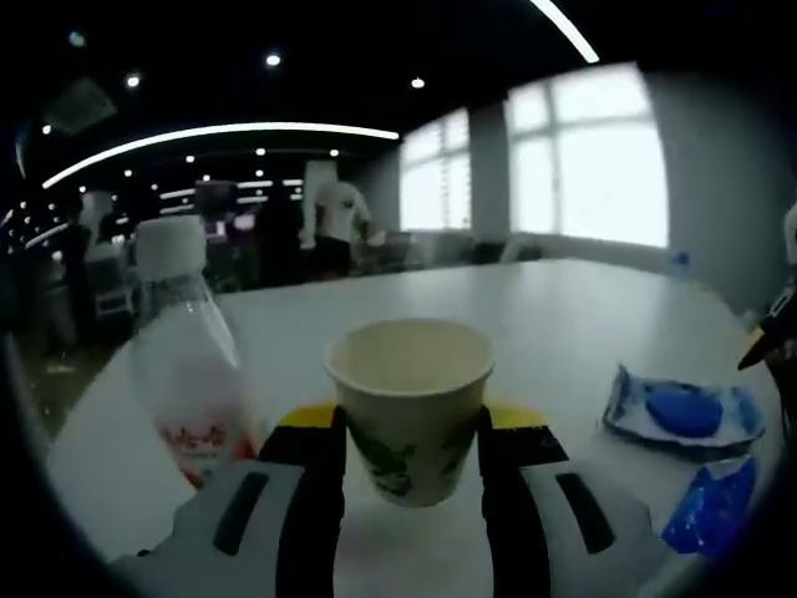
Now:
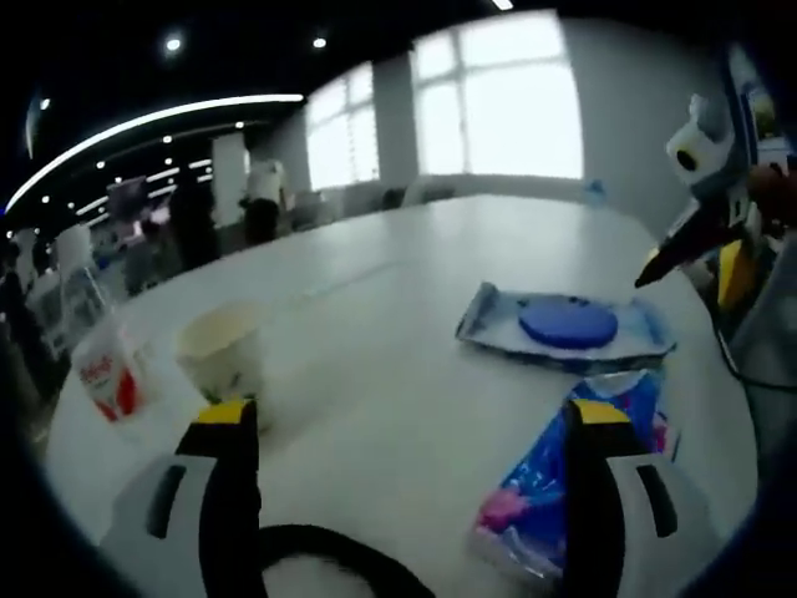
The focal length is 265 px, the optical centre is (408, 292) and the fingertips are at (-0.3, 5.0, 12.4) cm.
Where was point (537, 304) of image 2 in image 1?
[660, 391]
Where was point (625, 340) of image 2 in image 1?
[727, 428]
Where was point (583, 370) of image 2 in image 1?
[700, 456]
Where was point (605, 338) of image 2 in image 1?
[715, 426]
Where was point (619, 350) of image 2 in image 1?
[725, 438]
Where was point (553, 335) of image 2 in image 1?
[678, 423]
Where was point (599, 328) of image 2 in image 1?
[711, 416]
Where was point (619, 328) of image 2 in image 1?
[723, 416]
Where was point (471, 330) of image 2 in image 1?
[615, 414]
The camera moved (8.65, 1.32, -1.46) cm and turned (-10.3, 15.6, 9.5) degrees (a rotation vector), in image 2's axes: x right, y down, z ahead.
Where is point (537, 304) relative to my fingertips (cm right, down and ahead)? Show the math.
Match in image 1: (660, 391)
Lens distortion: too large to triangulate
Depth by eye ≈ 27.5 cm
Right of the camera ≈ 14.6 cm
Down from the camera ≈ 1.4 cm
From the fingertips = (right, down, depth) - fingertips = (14.6, 1.4, 27.5) - (-0.3, 5.0, 12.4) = (14.9, -3.6, 15.1) cm
Between the fingers? no
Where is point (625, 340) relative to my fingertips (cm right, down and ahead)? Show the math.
Match in image 1: (727, 428)
Lens distortion: too large to triangulate
Depth by eye ≈ 18.0 cm
Right of the camera ≈ 20.0 cm
Down from the camera ≈ 4.4 cm
From the fingertips = (right, down, depth) - fingertips = (20.0, 4.4, 18.0) - (-0.3, 5.0, 12.4) = (20.3, -0.6, 5.6) cm
Between the fingers? no
